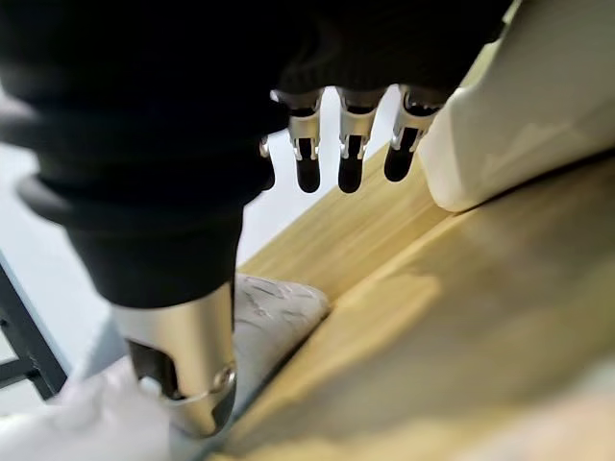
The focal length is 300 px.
the surface at x=416, y=382 observed depth (inches): 2.7
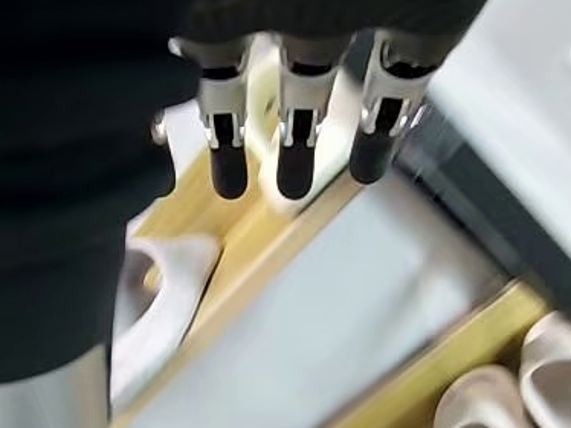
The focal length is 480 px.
the surface at x=338, y=170 observed depth (inches): 10.8
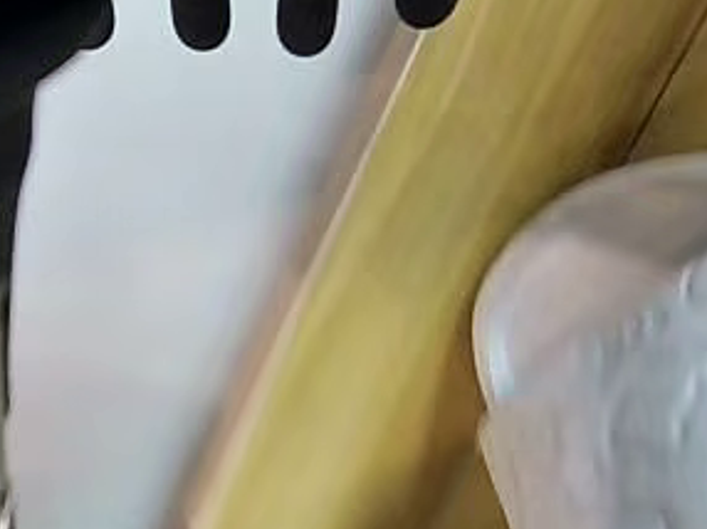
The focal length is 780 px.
the surface at x=8, y=87 observed depth (inches): 1.9
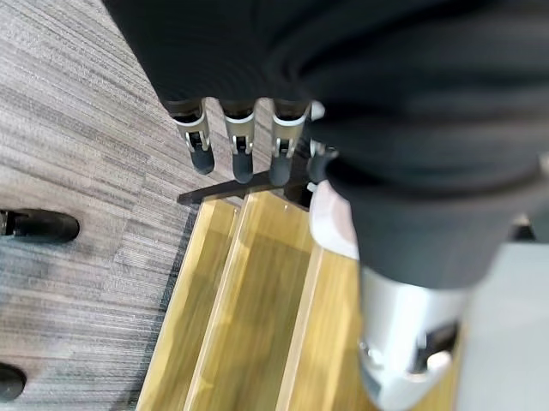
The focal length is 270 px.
the surface at x=425, y=357 observed depth (inches): 2.9
